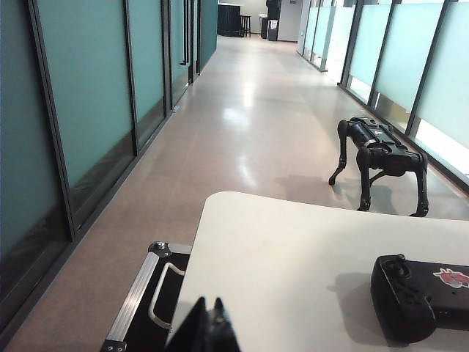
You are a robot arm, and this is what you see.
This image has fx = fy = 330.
- Along the image's horizontal axis, which side of the black remote control at column 421, row 297 do the jaws fall on?
- left
- To be centred horizontally in the shot, must the red cartoon sticker at column 455, row 279 move to the right or to the left?
- left
